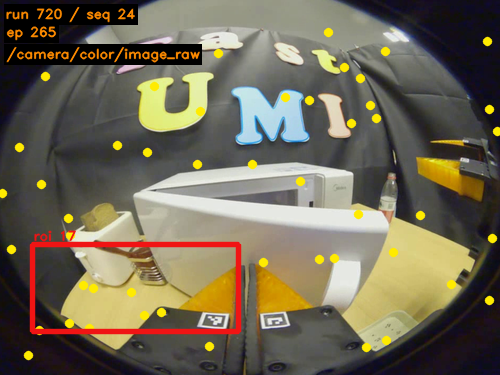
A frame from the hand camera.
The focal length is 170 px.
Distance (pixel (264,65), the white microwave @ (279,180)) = 83.0 cm
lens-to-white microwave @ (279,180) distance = 29.5 cm
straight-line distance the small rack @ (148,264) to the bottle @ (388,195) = 78.2 cm
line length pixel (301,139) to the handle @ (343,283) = 78.4 cm
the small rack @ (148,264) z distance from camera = 31.3 cm
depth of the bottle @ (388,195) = 45.8 cm
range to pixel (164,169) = 61.4 cm
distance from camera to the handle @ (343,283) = 8.1 cm
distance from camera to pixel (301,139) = 76.5 cm
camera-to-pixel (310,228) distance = 10.9 cm
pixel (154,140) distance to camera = 58.5 cm
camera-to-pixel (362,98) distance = 84.2 cm
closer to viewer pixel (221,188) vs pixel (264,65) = pixel (221,188)
